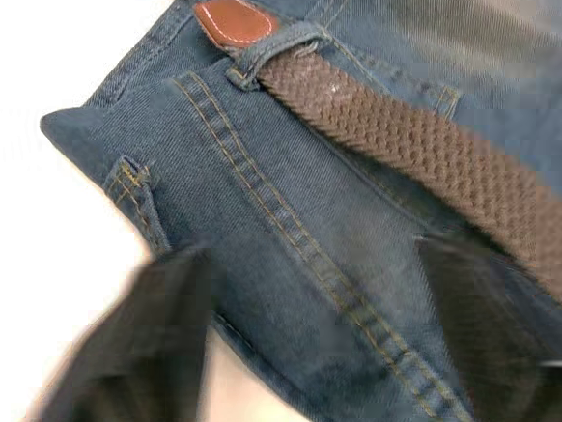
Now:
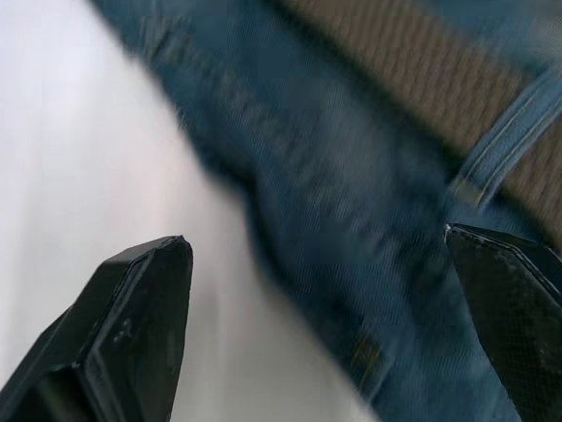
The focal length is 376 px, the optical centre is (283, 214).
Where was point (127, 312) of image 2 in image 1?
on the gripper
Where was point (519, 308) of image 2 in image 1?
on the gripper
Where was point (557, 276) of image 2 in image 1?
on the gripper
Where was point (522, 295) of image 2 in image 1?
on the gripper
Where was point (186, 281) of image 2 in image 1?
on the gripper
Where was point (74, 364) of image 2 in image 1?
on the gripper
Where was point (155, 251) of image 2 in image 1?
on the gripper
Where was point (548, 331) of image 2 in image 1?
on the gripper
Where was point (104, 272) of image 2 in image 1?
on the gripper
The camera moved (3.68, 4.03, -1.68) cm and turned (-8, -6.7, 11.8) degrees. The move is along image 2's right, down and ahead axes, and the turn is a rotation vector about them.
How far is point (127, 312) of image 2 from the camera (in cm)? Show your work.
Match in image 1: it moves with the camera, so can't triangulate
Depth: about 6.2 cm
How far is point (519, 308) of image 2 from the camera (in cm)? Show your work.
Match in image 1: it moves with the camera, so can't triangulate
Depth: about 6.9 cm
